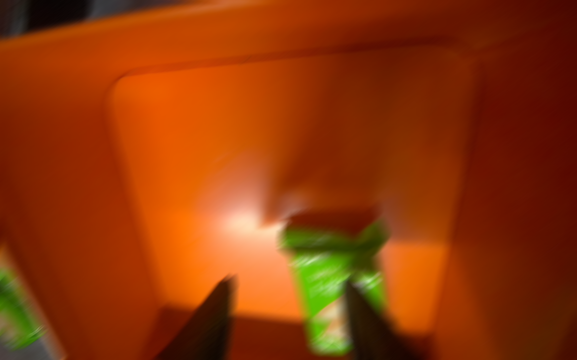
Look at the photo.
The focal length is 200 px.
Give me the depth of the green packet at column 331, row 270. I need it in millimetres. 107 millimetres.
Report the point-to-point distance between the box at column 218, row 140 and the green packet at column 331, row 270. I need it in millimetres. 89 millimetres.
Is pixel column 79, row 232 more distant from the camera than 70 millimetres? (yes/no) Yes.
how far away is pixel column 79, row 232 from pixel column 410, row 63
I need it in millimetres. 165 millimetres.
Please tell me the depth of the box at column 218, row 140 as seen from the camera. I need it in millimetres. 109 millimetres.
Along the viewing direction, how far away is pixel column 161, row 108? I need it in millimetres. 109 millimetres.
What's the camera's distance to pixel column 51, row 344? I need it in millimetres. 87 millimetres.
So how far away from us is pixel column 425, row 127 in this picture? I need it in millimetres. 92 millimetres.
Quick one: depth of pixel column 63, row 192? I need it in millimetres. 88 millimetres.
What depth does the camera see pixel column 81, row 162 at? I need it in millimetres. 97 millimetres.
